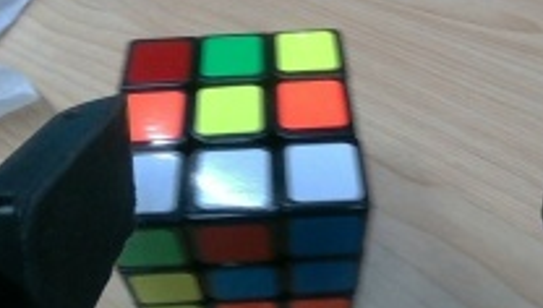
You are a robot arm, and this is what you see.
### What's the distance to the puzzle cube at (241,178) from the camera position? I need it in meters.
0.118 m

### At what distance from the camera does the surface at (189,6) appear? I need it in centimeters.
24.4 cm

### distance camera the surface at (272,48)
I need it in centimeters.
14.0 cm

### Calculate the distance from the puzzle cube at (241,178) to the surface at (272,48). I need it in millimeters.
39 mm

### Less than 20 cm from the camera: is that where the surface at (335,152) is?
yes

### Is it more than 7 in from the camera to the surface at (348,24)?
yes

